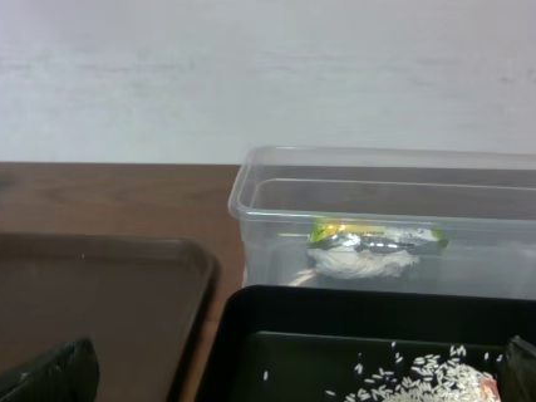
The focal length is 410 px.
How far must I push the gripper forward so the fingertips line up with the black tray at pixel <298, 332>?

About 7.4in

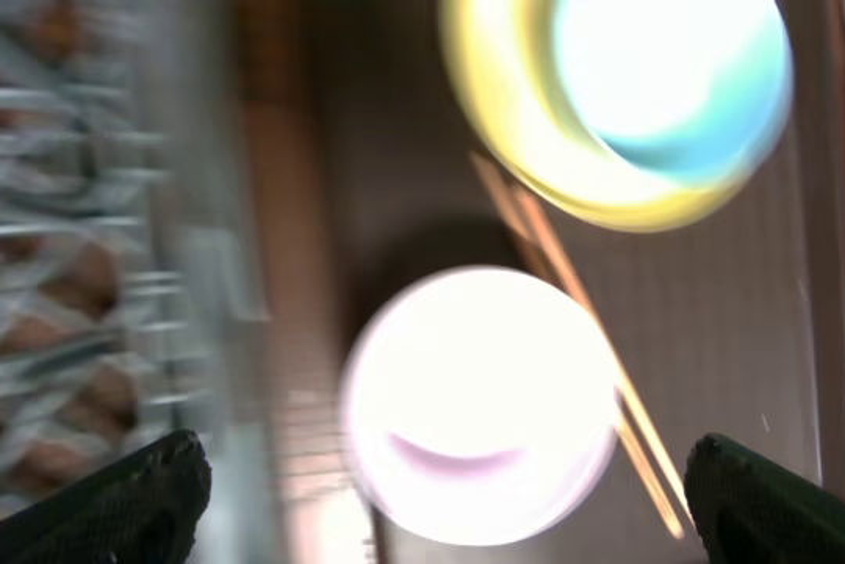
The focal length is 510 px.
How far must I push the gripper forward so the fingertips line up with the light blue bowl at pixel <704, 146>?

About 7.7in

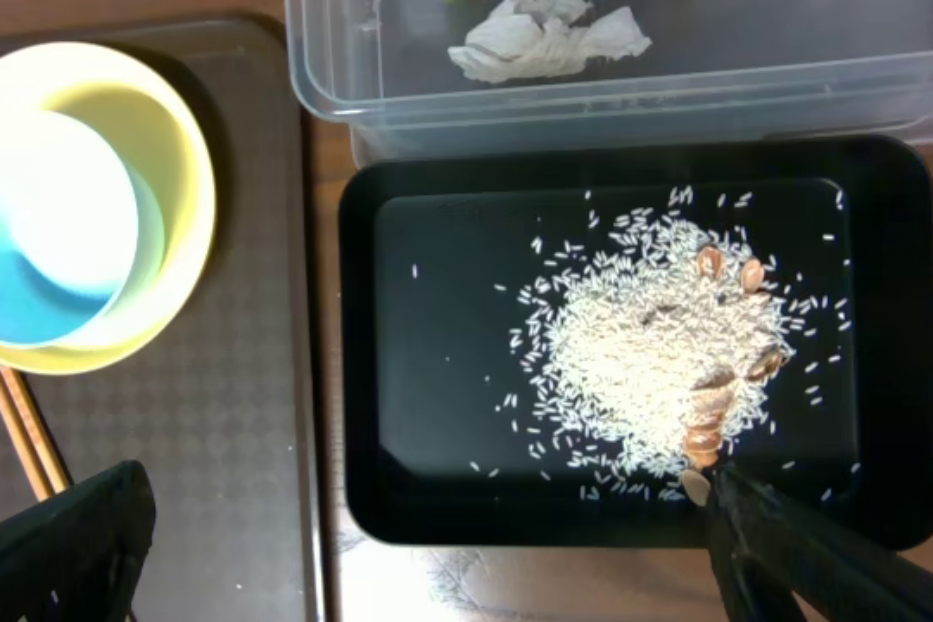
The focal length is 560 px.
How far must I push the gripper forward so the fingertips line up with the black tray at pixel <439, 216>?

About 9.1in

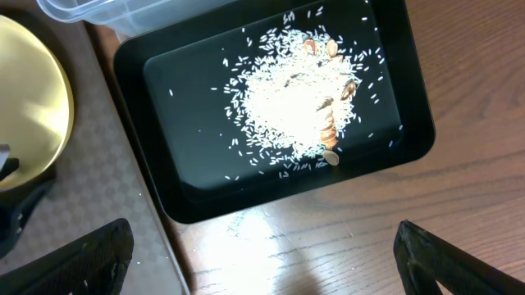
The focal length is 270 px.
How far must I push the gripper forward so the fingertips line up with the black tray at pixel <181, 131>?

About 8.0in

